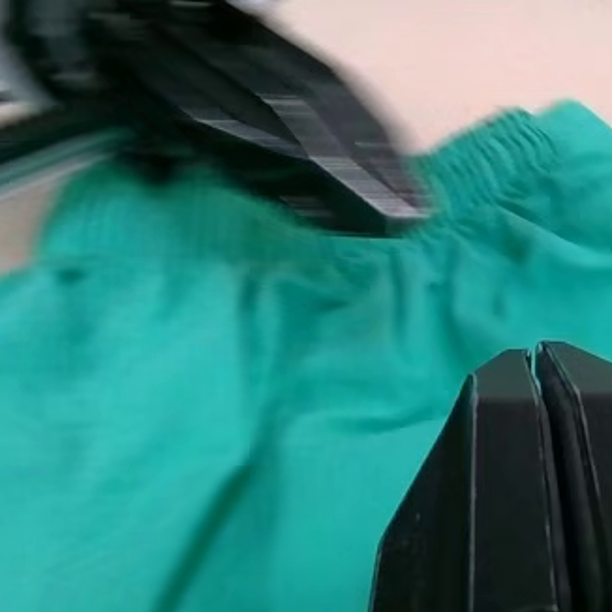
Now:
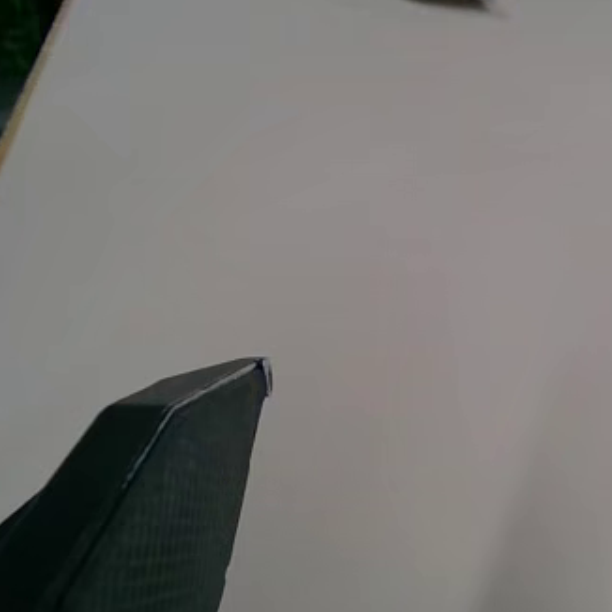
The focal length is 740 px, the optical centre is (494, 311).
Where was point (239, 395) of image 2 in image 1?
on the gripper
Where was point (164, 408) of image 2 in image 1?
on the gripper
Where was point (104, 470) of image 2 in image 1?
on the gripper
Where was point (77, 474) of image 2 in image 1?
on the gripper
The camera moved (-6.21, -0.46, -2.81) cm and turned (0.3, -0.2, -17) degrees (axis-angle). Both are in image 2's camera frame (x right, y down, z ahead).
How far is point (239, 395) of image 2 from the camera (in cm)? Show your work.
In image 1: it moves with the camera, so can't triangulate
Depth ≈ 9.2 cm
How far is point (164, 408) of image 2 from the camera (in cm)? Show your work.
In image 1: it moves with the camera, so can't triangulate
Depth ≈ 7.3 cm
